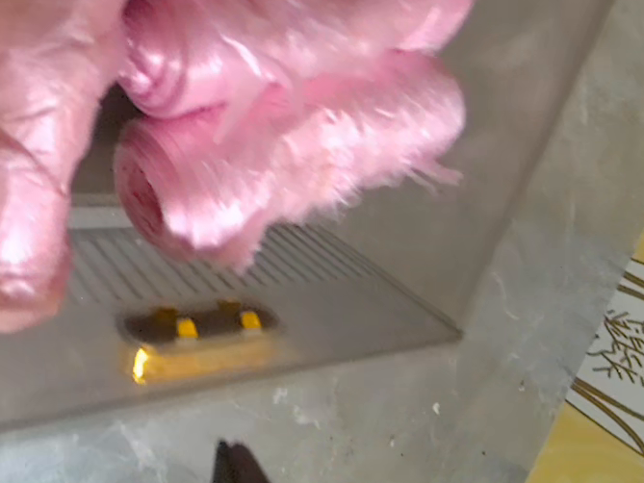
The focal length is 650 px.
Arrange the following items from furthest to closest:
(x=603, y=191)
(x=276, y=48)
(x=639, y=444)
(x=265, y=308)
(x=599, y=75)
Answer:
(x=639, y=444) → (x=603, y=191) → (x=599, y=75) → (x=265, y=308) → (x=276, y=48)

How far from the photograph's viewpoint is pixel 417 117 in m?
0.191

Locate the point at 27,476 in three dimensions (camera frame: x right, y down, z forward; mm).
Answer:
(-101, 78, 222)

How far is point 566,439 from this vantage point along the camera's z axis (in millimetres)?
649

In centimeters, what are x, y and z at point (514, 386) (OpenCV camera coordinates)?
(11.0, 8.0, 50.0)

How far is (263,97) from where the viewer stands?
153 mm

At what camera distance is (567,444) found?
650mm

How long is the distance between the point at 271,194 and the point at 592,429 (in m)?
0.533

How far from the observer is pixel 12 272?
0.123 meters

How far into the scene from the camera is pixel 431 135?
0.199 m

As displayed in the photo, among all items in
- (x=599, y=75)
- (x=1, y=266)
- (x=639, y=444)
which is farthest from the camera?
(x=639, y=444)

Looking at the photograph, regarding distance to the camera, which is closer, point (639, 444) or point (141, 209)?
point (141, 209)

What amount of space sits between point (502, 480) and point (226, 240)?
0.441 meters

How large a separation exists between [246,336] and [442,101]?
0.081m

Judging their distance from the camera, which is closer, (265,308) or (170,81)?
(170,81)

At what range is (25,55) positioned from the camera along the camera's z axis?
0.352 ft

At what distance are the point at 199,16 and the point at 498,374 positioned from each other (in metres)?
0.379

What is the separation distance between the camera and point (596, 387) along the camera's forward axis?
637 millimetres

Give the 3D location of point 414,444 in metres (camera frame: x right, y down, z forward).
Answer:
(0.043, 0.104, 0.432)

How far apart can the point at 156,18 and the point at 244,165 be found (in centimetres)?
4.1

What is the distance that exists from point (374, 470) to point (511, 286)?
123mm

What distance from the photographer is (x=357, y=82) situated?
6.91 inches

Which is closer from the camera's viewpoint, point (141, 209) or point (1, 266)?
point (1, 266)
